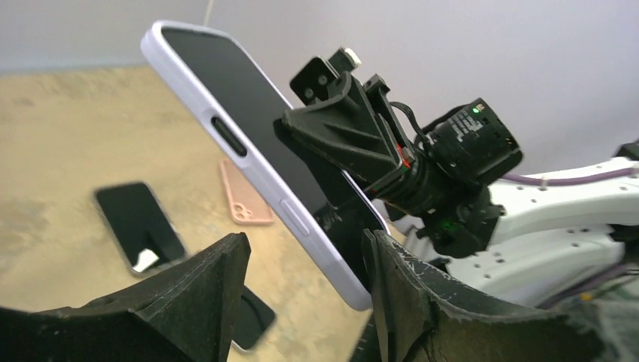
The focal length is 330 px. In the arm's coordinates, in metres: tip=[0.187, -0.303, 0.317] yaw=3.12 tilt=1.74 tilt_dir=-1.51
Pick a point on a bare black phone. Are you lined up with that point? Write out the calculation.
Bare black phone: pixel (256, 314)
Where the gripper would land if lowered vertically: (307, 238)
Gap right in the picture ≈ 0.055 m, after correcting for the viewing angle (in raw pixels, the point is left of the landing spot)
Gap up in the picture ≈ 0.135 m, after correcting for the viewing angle (in raw pixels, the point is below the landing spot)
Picture right, in the arm's axes = (cos(yaw), sin(yaw)) = (cos(3.12), sin(3.12)) = (-1.000, 0.022)
Picture up, in the arm's axes = (-sin(yaw), cos(yaw)) = (-0.022, -1.000)
Move = gap right × picture right + gap up × picture up = 0.055 × (-1.000, 0.022) + 0.135 × (-0.022, -1.000) = (-0.058, -0.134) m
Goal = tip + move = (0.187, -0.303) + (-0.058, -0.134) = (0.129, -0.437) m
Length of the move = √((-0.058)² + (-0.134)²) = 0.146 m
Lined up (within 0.02 m)? 0.146 ≥ 0.02, so no
